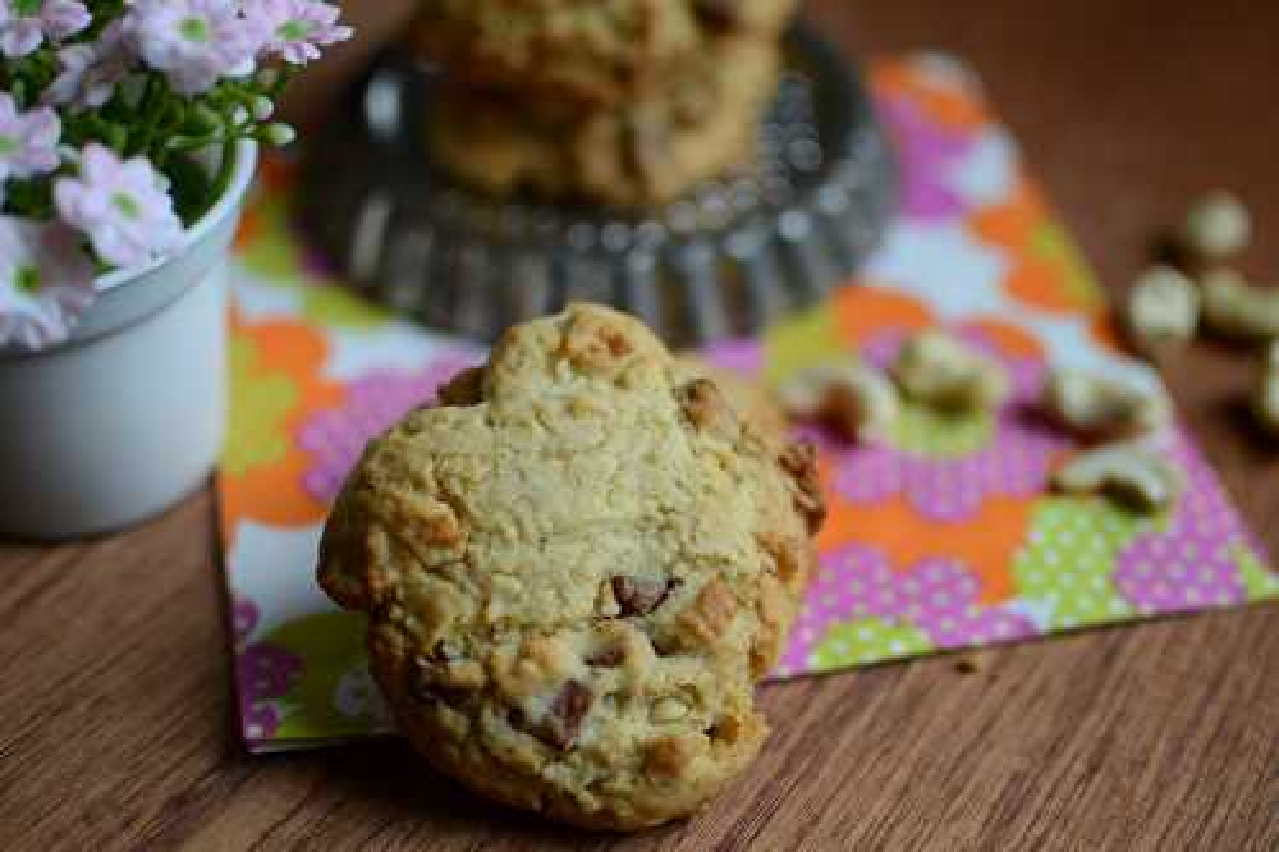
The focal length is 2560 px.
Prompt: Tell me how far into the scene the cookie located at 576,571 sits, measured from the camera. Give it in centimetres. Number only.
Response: 38.0

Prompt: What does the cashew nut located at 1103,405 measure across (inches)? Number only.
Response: 0.4

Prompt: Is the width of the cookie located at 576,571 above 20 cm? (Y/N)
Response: N

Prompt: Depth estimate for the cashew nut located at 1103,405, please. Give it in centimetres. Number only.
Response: 45.9

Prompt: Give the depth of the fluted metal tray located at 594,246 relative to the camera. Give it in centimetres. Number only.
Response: 46.6

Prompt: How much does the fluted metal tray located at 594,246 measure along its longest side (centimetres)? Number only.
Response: 10.8

